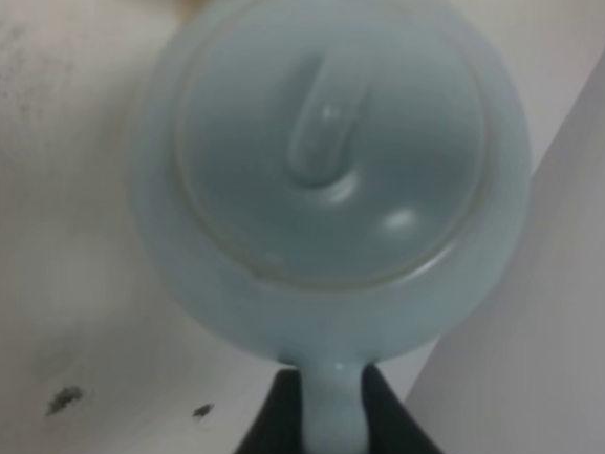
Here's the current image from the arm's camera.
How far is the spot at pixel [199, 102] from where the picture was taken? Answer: 179 millimetres
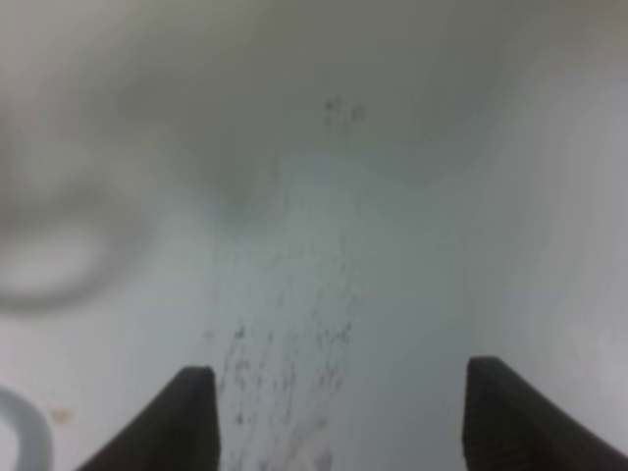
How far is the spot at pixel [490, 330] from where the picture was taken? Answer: 231 millimetres
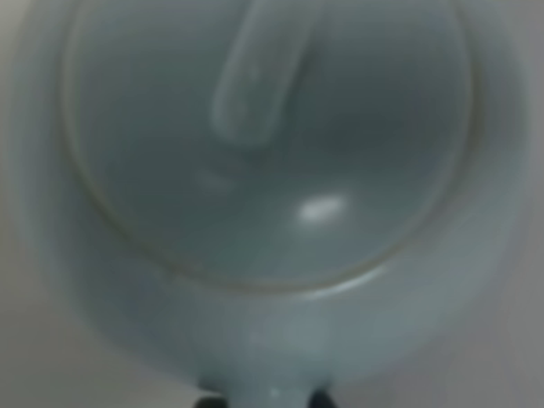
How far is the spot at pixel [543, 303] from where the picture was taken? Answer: 326 millimetres
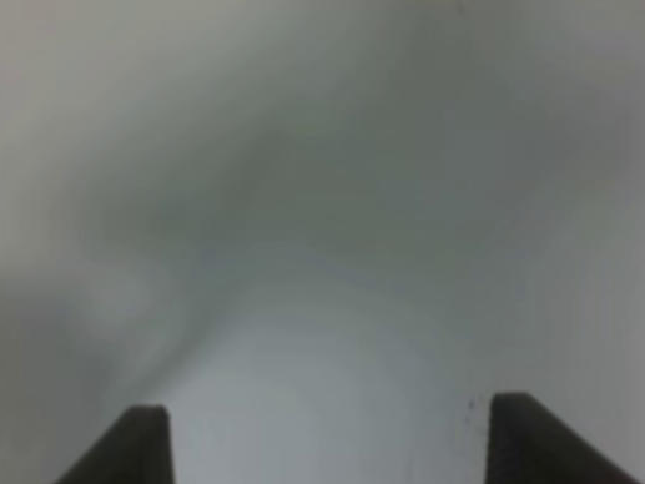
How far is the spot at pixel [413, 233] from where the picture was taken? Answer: 228 millimetres
